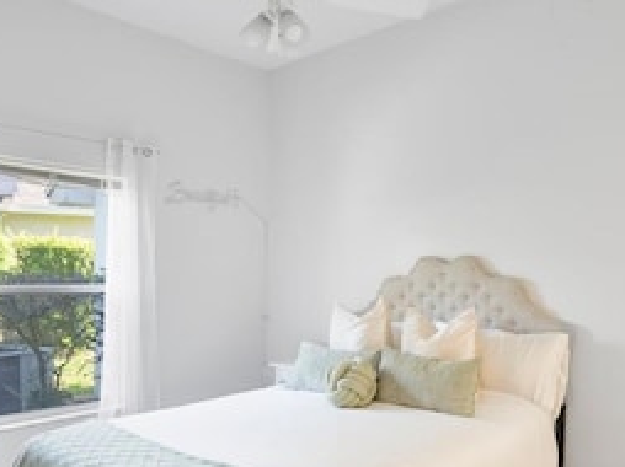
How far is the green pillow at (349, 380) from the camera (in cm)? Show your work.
Edge pixels: (355, 358), (355, 408)
Real size ≈ 25.1 cm
Size in pixels = 408 - 358 = 50 px
Focal length ≈ 610 px
Distance = focal length * real size / size in pixels = 610 * 25.1 / 50 = 306.2 cm
